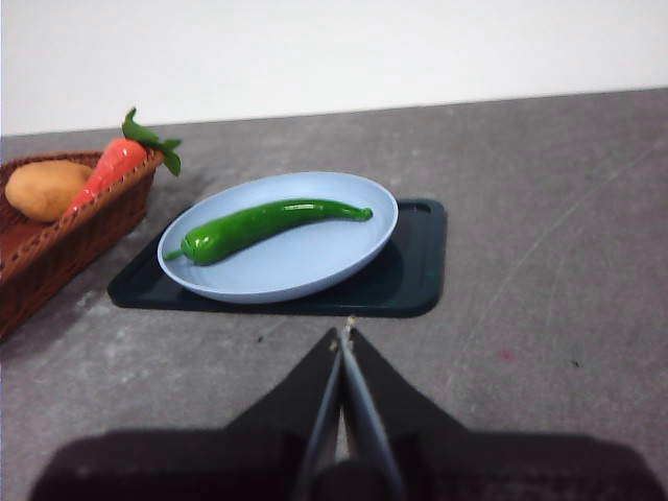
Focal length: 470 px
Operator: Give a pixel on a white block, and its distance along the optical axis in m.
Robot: White block not visible.
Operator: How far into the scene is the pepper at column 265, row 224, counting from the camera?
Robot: 0.407 metres.
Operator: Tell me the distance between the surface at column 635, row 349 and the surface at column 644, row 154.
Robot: 0.289 metres.
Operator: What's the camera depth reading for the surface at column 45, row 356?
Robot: 0.331 metres.
